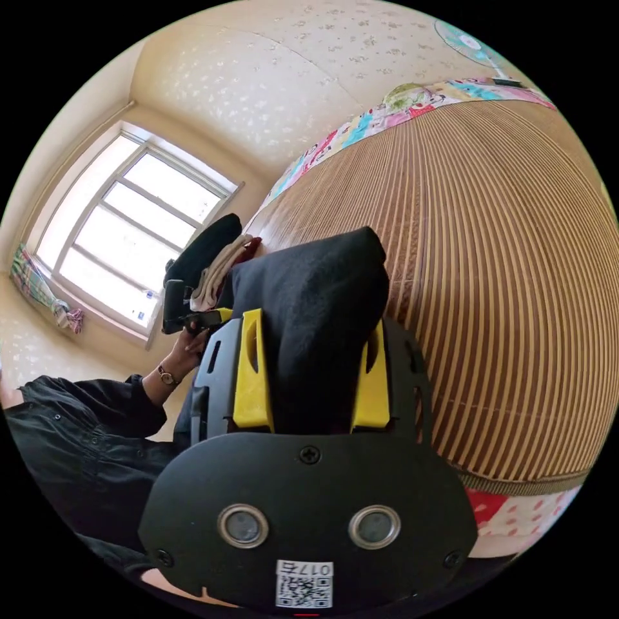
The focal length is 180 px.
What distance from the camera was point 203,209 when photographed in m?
1.44

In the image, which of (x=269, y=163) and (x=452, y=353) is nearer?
(x=452, y=353)

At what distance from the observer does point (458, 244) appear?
125 mm

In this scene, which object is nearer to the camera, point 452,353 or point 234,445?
point 234,445

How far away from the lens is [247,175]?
4.628 ft

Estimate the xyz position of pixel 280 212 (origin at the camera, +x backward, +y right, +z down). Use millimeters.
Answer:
(-637, -112, -410)

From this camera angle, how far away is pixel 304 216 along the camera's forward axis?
0.43m

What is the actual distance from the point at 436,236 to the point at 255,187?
1916 millimetres

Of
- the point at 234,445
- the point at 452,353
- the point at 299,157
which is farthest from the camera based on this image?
the point at 299,157

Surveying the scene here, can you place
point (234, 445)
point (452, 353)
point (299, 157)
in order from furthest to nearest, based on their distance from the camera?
point (299, 157), point (452, 353), point (234, 445)

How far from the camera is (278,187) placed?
101.0cm

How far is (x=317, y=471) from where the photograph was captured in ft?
0.13

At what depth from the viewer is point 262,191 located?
1.52 metres

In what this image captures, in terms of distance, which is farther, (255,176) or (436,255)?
(255,176)

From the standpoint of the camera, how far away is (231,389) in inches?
2.71

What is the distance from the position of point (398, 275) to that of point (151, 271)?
192.3 centimetres

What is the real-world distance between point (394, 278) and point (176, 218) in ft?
6.51

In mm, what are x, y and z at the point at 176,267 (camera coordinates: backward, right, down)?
(-486, -435, -162)

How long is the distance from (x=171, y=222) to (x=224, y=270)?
1.48 m

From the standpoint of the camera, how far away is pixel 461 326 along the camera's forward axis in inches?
4.06

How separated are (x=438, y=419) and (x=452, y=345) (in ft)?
0.17

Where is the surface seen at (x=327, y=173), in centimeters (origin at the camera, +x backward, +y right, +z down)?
(-48.4, 6.0, -47.4)
